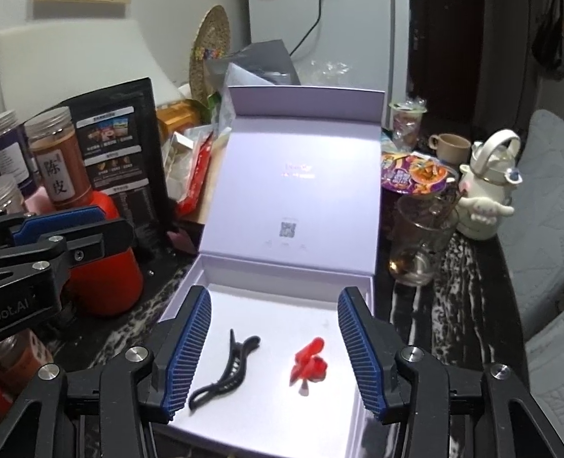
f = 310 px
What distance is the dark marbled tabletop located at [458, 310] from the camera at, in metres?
Around 0.368 m.
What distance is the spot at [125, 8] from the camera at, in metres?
Around 0.476 m.
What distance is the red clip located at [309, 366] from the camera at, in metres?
Around 0.299 m.
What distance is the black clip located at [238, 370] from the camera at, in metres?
Around 0.301 m.
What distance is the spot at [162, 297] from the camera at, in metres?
Around 0.409 m.
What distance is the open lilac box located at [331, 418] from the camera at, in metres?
Around 0.272 m.
